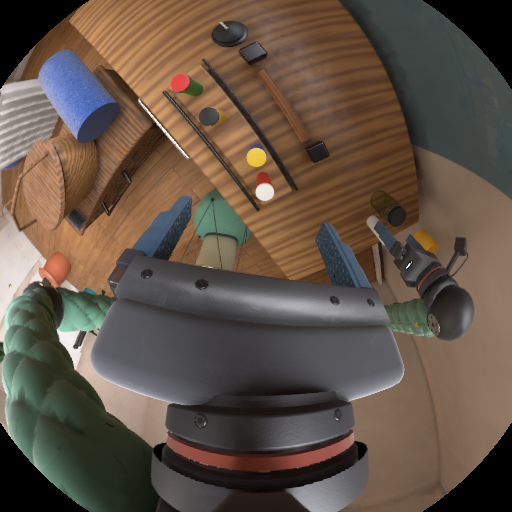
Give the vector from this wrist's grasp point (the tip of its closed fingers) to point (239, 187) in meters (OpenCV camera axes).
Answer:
(-0.055, -0.189, 0.412)

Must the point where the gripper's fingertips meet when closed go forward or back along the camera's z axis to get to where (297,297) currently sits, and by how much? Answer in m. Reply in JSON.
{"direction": "back", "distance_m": 0.085}

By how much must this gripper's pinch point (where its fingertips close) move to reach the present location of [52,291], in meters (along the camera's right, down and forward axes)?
(-0.420, 0.104, 0.055)

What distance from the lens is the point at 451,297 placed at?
0.492 feet

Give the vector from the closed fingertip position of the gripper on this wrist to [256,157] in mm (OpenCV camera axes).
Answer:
(0, -202, 245)

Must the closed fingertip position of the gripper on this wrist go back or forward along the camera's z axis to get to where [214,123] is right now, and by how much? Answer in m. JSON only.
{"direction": "forward", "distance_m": 0.187}

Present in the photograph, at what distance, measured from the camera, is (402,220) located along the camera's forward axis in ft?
1.648

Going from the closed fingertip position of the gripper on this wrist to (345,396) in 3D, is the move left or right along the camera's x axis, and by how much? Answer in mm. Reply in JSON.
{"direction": "right", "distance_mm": 25}

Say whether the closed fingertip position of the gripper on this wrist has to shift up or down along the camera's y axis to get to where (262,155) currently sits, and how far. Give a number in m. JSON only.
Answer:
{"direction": "up", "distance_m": 0.206}

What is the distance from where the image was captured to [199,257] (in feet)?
4.142

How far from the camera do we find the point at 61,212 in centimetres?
54.3

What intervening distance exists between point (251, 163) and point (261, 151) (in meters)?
0.039

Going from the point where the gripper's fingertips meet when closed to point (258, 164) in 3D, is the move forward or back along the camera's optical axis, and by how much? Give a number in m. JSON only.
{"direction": "forward", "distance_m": 0.256}

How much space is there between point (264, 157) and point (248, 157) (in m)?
0.038

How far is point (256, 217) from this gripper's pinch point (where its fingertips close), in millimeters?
551

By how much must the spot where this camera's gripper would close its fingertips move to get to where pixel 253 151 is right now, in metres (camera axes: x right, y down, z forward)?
(-0.007, -0.214, 0.235)

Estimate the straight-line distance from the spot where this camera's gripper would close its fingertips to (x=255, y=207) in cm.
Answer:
47.8

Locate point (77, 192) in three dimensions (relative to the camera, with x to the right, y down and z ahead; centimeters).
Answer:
(-96.7, -34.4, 61.7)

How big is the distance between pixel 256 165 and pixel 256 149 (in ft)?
0.133

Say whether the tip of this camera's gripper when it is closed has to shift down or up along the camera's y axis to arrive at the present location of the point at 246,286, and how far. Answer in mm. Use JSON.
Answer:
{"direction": "down", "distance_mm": 42}
